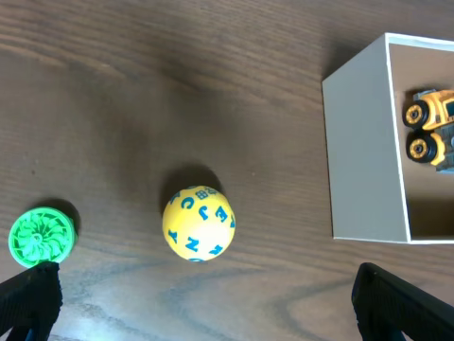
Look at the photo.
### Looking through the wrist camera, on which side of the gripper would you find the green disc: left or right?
Left.

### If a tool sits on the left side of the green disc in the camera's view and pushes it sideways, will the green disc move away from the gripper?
No.

